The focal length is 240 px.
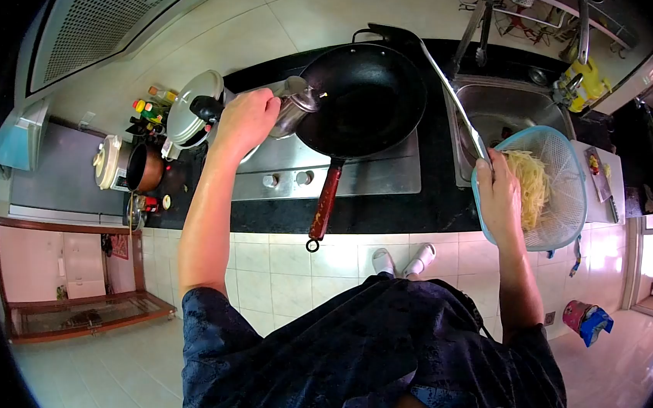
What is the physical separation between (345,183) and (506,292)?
48.8cm

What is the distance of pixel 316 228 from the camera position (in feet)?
1.537

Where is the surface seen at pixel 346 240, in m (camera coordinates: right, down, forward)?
(0.126, 0.227, 1.469)

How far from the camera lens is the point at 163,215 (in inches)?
36.36

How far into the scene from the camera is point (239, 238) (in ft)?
5.264

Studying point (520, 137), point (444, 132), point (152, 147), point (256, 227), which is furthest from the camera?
point (152, 147)

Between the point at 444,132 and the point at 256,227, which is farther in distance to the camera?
the point at 256,227

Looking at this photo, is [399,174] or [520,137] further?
[399,174]

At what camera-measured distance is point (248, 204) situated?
735 mm

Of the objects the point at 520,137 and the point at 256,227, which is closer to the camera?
the point at 520,137

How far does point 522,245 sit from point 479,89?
24.08 inches

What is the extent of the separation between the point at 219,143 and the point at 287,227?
440 mm

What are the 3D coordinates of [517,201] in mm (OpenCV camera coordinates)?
(278, -6, 262)

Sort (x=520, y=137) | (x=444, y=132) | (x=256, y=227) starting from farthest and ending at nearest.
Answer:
(x=256, y=227)
(x=444, y=132)
(x=520, y=137)

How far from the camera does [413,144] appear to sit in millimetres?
609

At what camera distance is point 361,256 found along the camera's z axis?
1397mm

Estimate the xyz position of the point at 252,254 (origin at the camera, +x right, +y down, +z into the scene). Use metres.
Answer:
(-0.516, 0.345, 1.559)

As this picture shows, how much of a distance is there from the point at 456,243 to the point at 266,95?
122.5 centimetres

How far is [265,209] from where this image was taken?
2.360 ft

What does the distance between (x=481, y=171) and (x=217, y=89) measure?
649 mm

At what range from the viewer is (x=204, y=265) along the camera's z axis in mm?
290

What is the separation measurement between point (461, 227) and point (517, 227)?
31.0cm

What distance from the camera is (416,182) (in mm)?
595
